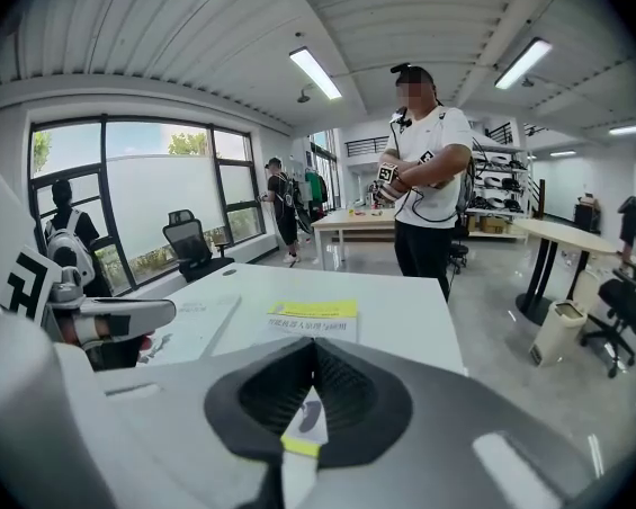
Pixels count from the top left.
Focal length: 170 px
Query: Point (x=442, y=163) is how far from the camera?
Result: About 20.2 in.
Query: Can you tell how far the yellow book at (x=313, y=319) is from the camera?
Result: About 12.7 in.
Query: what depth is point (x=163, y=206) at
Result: About 68.3 in.
